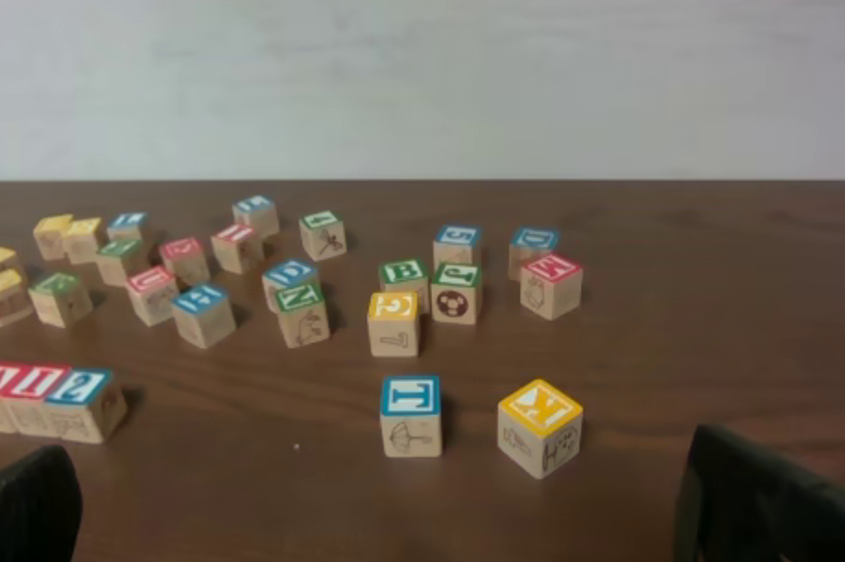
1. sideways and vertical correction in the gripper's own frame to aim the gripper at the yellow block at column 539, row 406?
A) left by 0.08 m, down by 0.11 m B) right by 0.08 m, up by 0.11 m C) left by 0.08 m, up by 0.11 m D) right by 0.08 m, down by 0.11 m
D)
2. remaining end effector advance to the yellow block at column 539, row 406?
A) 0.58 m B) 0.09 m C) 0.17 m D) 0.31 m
C)
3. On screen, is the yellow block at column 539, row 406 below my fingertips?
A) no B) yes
A)
